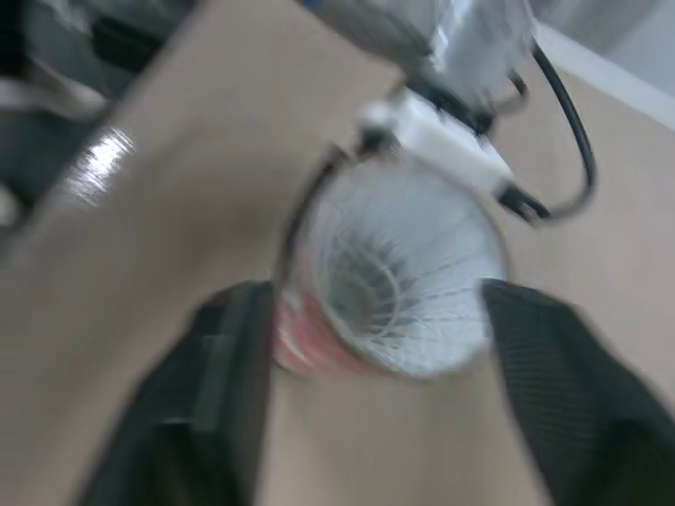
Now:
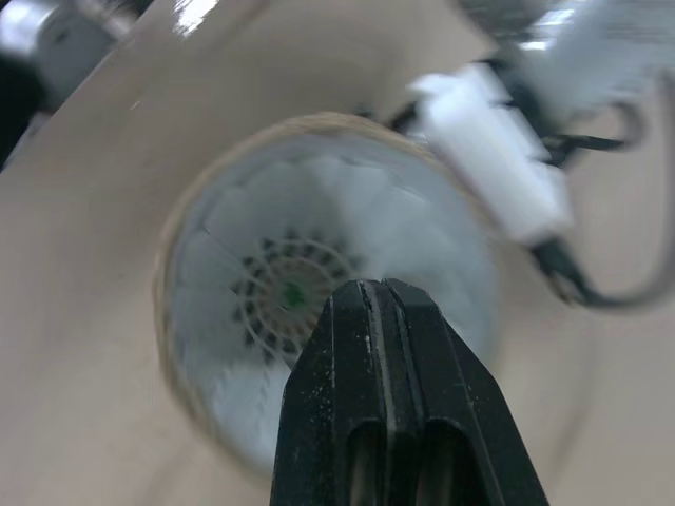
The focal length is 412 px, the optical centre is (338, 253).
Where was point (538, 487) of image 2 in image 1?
on the gripper
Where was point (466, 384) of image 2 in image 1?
on the gripper
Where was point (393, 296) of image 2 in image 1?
on the gripper
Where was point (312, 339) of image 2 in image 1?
on the gripper
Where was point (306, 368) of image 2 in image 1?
on the gripper
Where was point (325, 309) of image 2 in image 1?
on the gripper
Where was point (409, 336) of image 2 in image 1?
on the gripper
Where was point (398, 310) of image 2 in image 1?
on the gripper
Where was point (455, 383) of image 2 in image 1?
on the gripper
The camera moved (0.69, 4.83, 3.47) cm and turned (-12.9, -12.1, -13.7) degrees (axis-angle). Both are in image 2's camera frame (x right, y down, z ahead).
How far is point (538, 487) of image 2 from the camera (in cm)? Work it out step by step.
Match in image 1: it moves with the camera, so can't triangulate
Depth: about 5.1 cm
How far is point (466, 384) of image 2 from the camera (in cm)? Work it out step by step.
Match in image 1: it moves with the camera, so can't triangulate
Depth: about 6.2 cm
